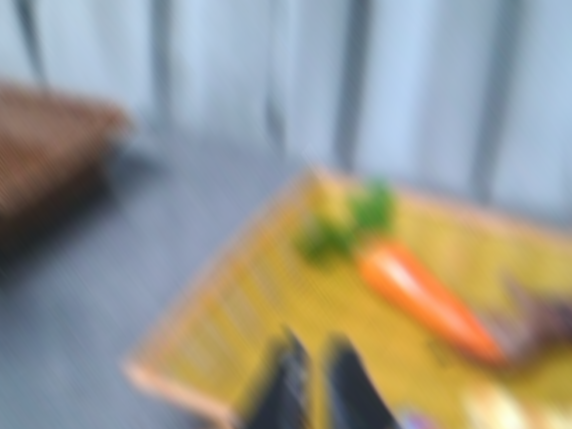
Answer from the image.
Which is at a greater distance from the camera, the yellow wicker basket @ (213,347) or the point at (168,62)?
The point at (168,62).

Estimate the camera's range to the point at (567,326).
0.475 meters.

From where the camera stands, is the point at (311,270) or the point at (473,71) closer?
The point at (311,270).

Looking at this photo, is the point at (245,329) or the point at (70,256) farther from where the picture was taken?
The point at (70,256).

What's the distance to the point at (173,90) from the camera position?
0.801 meters.

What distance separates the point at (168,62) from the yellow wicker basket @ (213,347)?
0.458 meters.

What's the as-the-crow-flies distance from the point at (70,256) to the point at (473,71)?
0.435 meters.

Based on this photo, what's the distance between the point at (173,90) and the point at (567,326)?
0.539 meters.

